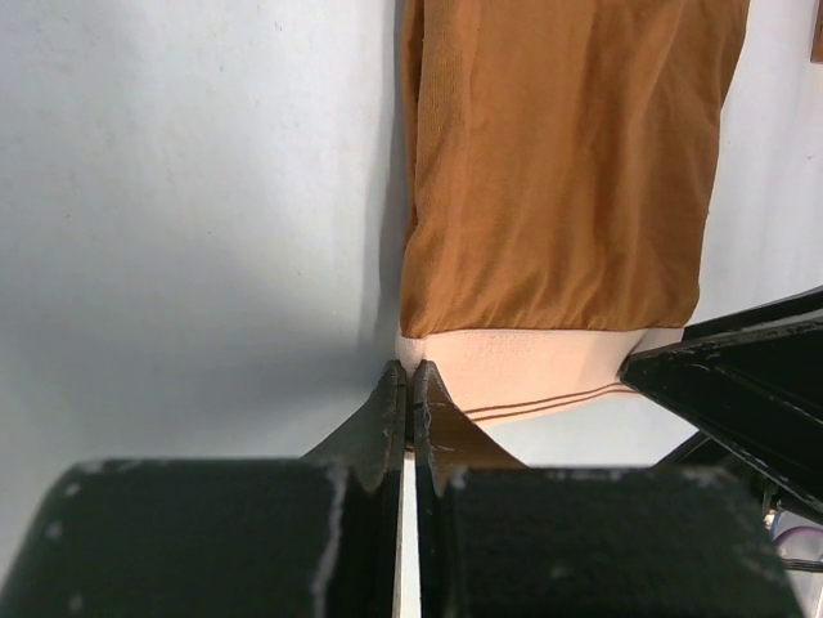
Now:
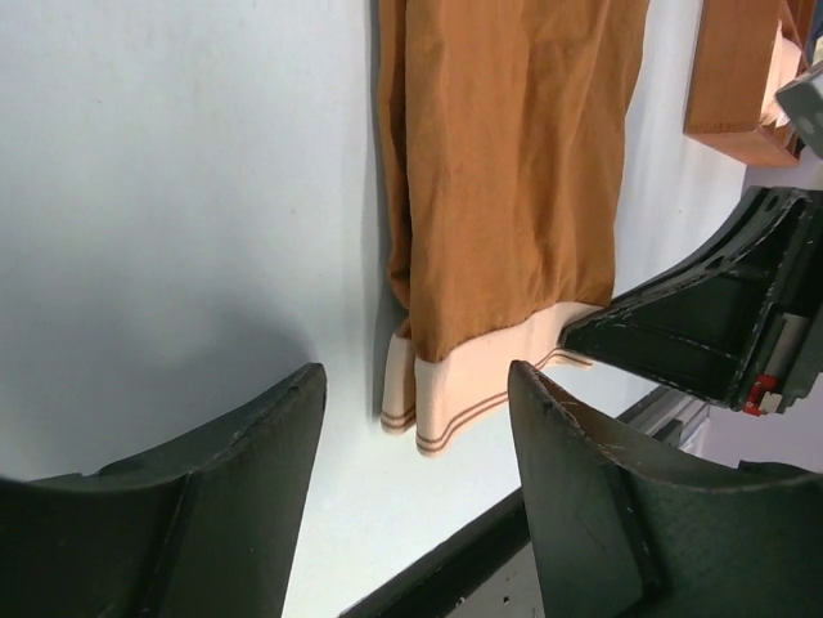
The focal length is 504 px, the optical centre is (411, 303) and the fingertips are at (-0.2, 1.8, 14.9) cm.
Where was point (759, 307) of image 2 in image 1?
out of view
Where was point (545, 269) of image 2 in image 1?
[609, 274]
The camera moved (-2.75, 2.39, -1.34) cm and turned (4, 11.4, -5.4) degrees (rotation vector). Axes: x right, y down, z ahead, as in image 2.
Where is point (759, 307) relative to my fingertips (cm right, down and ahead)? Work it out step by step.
In image 1: out of view, so can't triangulate
Depth by eye ≈ 22.4 cm
Right of the camera ≈ 15.7 cm
Down from the camera ≈ 0.2 cm
Offset = (right, down, depth) − fingertips = (15.7, 0.2, 22.4) − (-0.2, 1.8, 14.9) = (15.9, -1.6, 7.5) cm
Between the fingers? no
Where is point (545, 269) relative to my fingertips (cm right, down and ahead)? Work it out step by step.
In image 1: (609, 274)
Lens distortion: small
With the camera's turn undone = (609, 274) rotated by (-4, -11.4, 5.4) degrees = (500, 323)
Shift in y = 323 − 269 = 54 px
Pixels from centre = 323 − 303 = 20 px
Depth = (focal length × move down − pixels from centre × move ahead) ÷ shift = (504 × 2.39 − 20 × (-1.34)) ÷ 54 = (1204.56 − (-26.8)) ÷ 54 = 1231.36 ÷ 54 = 22.8 cm
Right of the camera = (x − centre x) × depth ÷ focal length = (545 − 411) × 22.8 ÷ 504 = 6.1 cm
Down from the camera = (y − centre y) × depth ÷ focal length = (269 − 303) × 22.8 ÷ 504 = -1.5 cm
Offset = (right, down, depth) − fingertips = (6.1, -1.5, 22.8) − (-0.2, 1.8, 14.9) = (6.3, -3.3, 7.9) cm
Between the fingers? no
